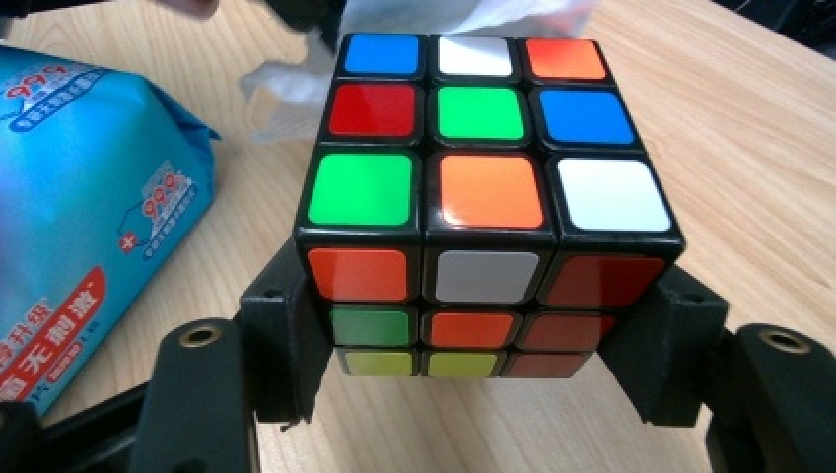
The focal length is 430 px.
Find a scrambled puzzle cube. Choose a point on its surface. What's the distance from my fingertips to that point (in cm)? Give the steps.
Where the fingertips would meet: at (451, 269), depth ≈ 11.2 cm
Scrambled puzzle cube: at (486, 231), depth ≈ 5.5 cm
Forward = object depth − fingertip depth = 5.5 − 11.2 = -5.7 cm
Right of the fingertips ≈ 0.0 cm
Down from the fingertips ≈ -0.9 cm
Straight-line distance = √(forward² + right² + down²) = √((-5.7)² + 0.0² + (-0.9)²) = 5.8 cm
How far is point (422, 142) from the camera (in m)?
0.067
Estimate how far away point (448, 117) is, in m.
0.069
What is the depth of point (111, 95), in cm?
14.7
